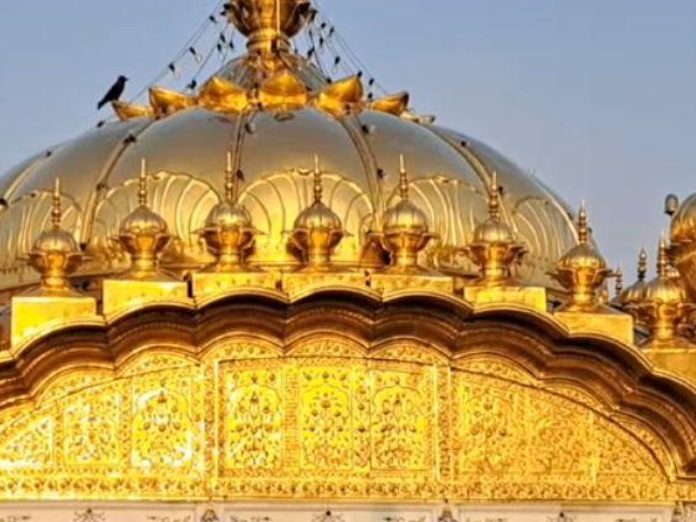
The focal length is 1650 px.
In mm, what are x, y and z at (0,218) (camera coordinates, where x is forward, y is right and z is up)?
(15840, -3350, 413)

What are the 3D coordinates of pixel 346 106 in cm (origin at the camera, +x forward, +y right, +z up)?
(1794, -2, 166)

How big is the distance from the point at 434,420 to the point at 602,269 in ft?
6.45

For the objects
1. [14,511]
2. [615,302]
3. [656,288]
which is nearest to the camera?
[14,511]

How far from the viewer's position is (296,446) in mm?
11040

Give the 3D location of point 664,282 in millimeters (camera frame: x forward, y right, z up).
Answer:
(13227, 2514, -178)

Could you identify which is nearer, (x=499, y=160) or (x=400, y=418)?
(x=400, y=418)

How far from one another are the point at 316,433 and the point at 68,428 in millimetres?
1657

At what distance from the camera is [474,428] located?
37.1 ft

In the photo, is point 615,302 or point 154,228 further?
point 615,302

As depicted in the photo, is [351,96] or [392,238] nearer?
[392,238]

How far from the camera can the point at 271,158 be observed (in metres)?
14.8

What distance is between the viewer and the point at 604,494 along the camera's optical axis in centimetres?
1140

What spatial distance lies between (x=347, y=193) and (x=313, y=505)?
428cm

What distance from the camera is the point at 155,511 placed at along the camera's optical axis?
35.3 feet

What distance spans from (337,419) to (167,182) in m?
4.30

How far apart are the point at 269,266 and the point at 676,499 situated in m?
3.51

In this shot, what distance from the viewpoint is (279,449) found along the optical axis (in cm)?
1102

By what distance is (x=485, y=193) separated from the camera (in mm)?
15985

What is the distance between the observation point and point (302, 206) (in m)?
14.5

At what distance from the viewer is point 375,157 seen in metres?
15.3

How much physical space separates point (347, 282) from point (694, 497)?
293 cm

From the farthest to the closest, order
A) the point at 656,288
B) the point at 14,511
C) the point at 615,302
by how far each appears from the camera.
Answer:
the point at 615,302 > the point at 656,288 > the point at 14,511
